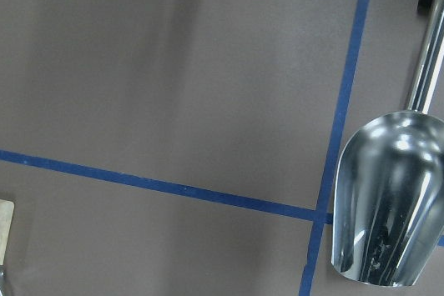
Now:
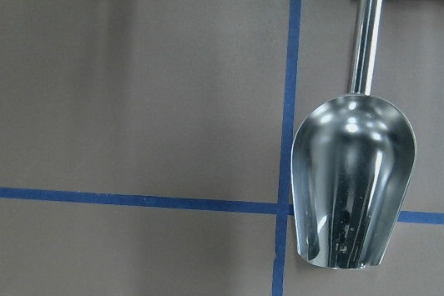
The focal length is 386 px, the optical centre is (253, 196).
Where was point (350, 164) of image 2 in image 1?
[395, 181]
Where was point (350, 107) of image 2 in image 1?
[403, 124]
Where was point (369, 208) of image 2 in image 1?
[409, 228]
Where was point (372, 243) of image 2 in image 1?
[408, 264]
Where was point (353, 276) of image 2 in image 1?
[383, 294]
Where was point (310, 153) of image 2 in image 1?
[357, 164]
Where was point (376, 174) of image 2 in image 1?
[422, 195]
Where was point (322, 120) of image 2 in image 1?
[374, 133]
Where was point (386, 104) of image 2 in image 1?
[443, 125]
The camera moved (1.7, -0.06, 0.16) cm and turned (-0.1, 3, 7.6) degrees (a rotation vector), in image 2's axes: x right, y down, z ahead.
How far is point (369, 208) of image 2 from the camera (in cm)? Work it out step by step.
Same point in image 1: (409, 228)
Lens distortion: small
With the camera's turn undone = (409, 228) rotated by (0.1, -3, -7.6) degrees = (389, 208)
Shift in x = 389 - 369 = 20 px
Pixels from centre = 389 - 253 = 136 px
Depth = (focal length · move right - pixels from centre · move ahead) / shift = (386 · 1.7 - 136 · 0.16) / 20 = (656.2 - 21.76) / 20 = 634.44 / 20 = 31.7 cm
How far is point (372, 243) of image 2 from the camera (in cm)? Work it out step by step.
Same point in image 1: (408, 264)
Lens distortion: small
With the camera's turn undone = (408, 264) rotated by (0.1, -3, -7.6) degrees = (392, 243)
Shift in x = 392 - 372 = 20 px
Pixels from centre = 392 - 253 = 139 px
Depth = (focal length · move right - pixels from centre · move ahead) / shift = (386 · 1.7 - 139 · 0.16) / 20 = (656.2 - 22.24) / 20 = 633.96 / 20 = 31.7 cm
